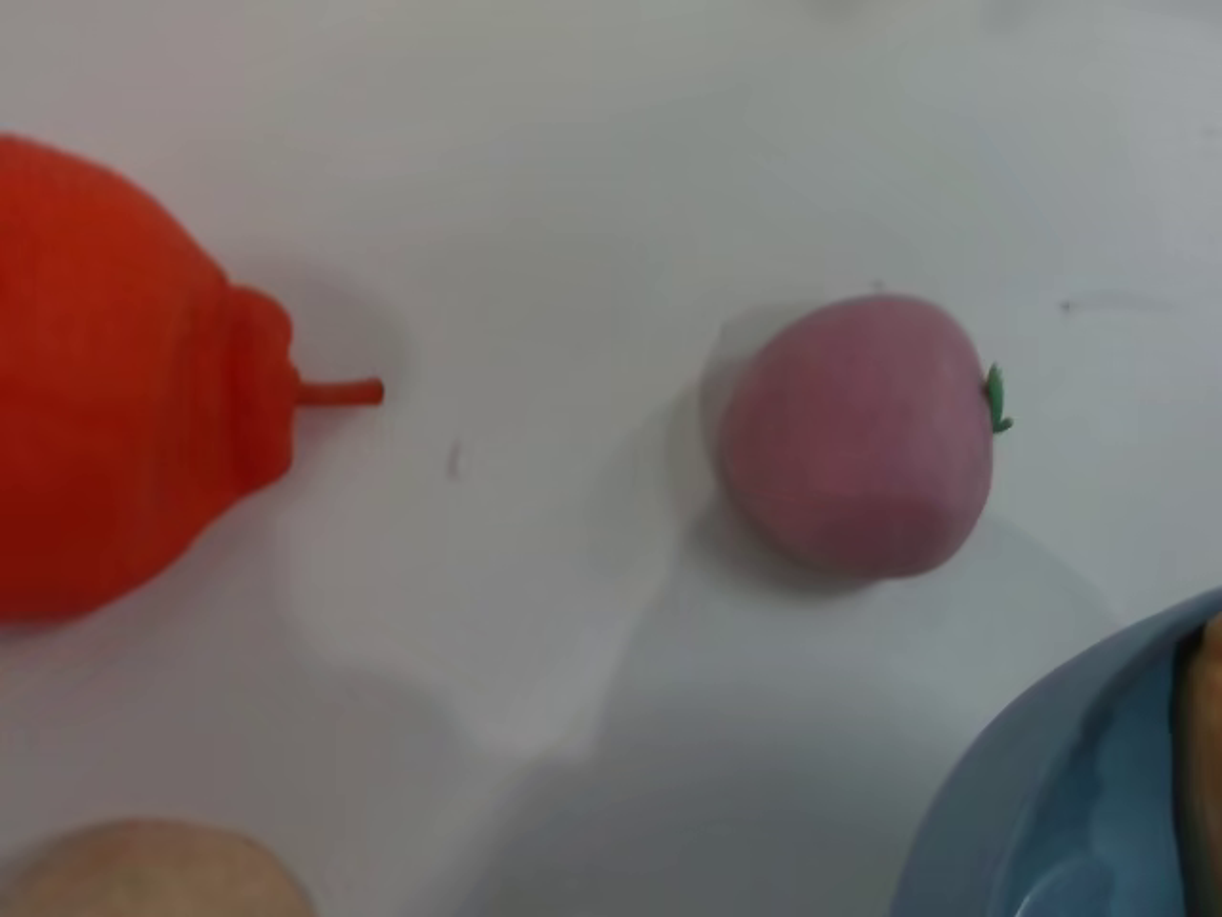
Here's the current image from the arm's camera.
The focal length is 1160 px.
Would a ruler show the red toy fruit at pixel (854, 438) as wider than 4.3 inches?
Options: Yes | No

No

